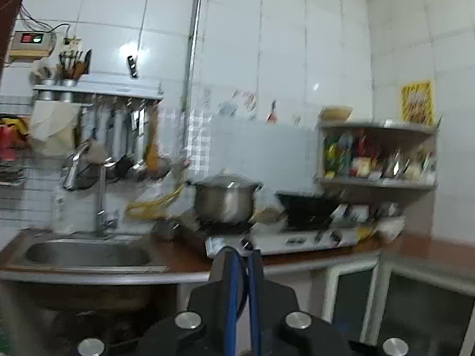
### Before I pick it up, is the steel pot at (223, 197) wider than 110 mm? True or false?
true

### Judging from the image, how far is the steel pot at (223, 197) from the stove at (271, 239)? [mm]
around 233 mm

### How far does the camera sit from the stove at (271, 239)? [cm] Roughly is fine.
around 111 cm

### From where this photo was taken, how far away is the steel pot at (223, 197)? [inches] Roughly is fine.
around 46 in

